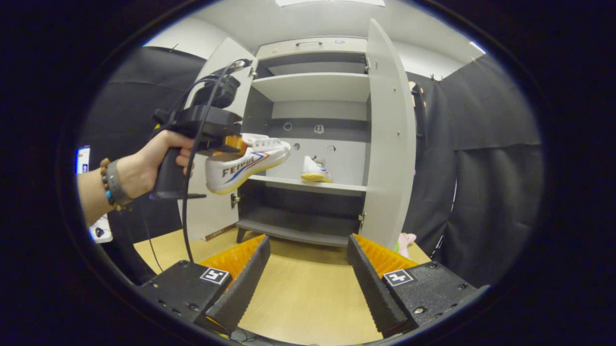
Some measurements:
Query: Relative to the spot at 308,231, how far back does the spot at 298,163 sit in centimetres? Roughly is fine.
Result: Roughly 25 centimeters.
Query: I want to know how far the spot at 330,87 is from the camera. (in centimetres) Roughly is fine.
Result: Roughly 57 centimeters.
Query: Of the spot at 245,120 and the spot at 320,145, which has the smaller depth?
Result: The spot at 245,120.
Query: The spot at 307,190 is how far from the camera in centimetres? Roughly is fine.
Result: Roughly 72 centimeters.
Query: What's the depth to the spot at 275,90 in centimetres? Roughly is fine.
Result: Roughly 61 centimeters.
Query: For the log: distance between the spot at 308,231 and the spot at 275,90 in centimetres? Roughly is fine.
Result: Roughly 69 centimeters.
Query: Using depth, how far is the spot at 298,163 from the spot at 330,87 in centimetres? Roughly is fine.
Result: Roughly 44 centimeters.
